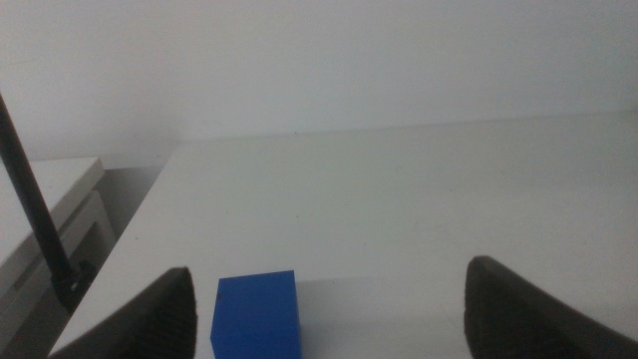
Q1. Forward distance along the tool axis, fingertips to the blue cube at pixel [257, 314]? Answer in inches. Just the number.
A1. 5.1

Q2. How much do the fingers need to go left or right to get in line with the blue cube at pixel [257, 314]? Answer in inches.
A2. 1.6 to the left

